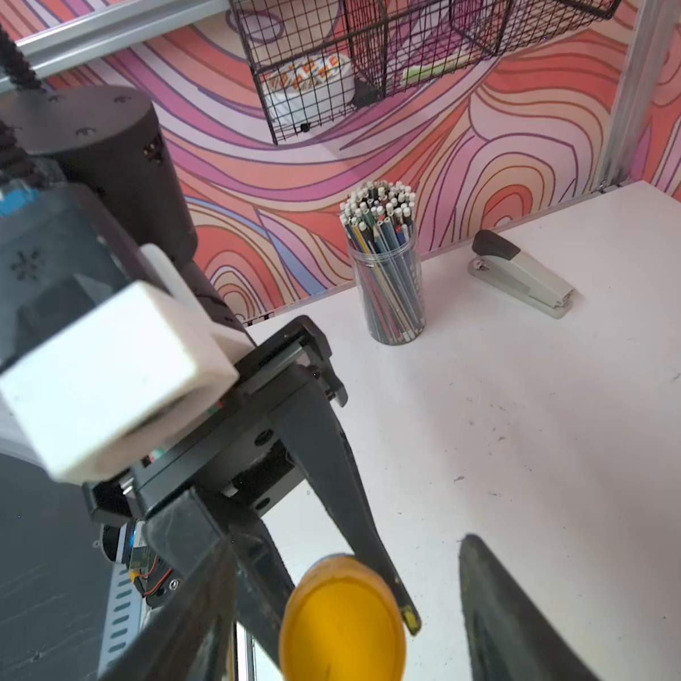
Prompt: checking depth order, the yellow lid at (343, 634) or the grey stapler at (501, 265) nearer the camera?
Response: yellow lid

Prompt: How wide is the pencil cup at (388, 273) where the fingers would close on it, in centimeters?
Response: 7.7

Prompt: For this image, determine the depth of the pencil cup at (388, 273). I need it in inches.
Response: 17.7

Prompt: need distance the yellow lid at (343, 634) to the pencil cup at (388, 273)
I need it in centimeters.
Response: 38.1

